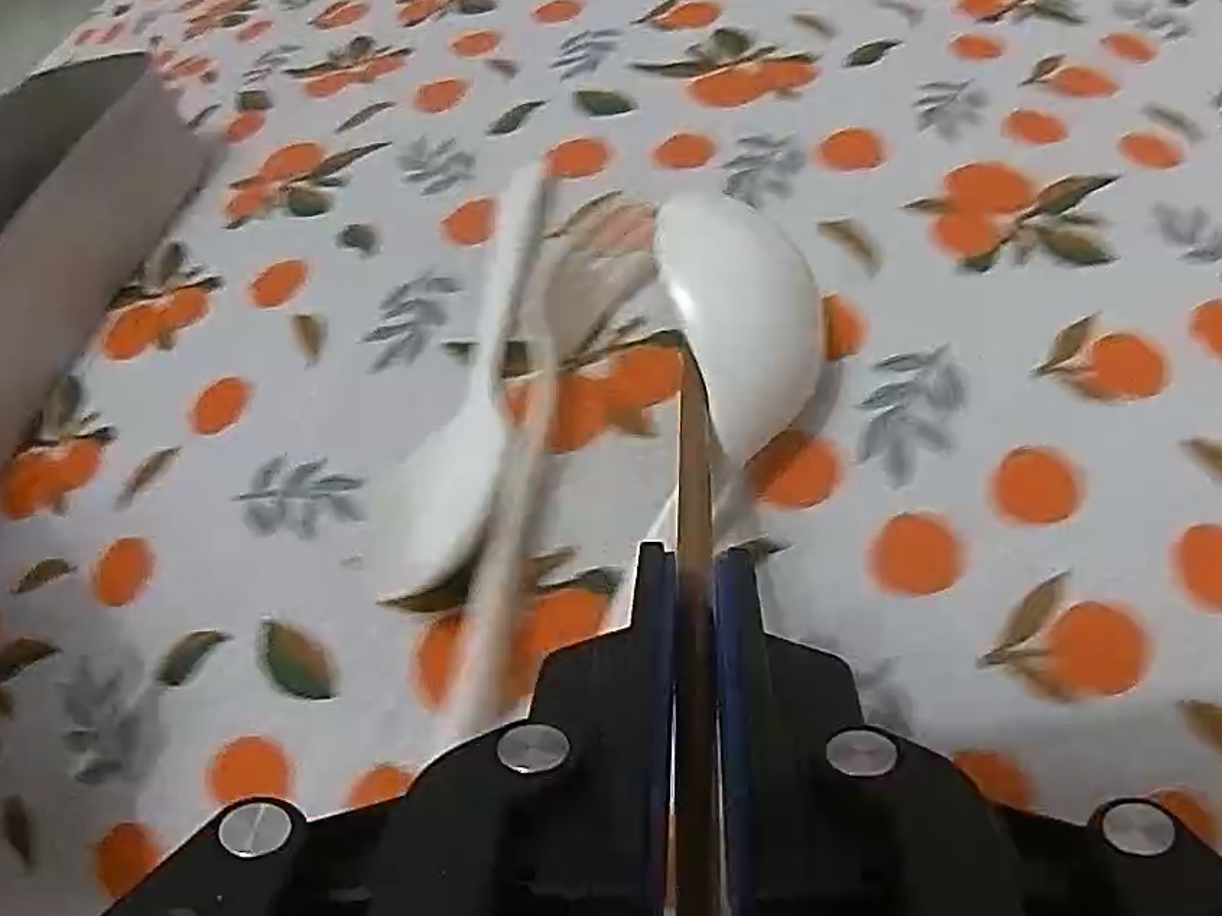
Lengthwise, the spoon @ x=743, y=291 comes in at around 2.1 in.
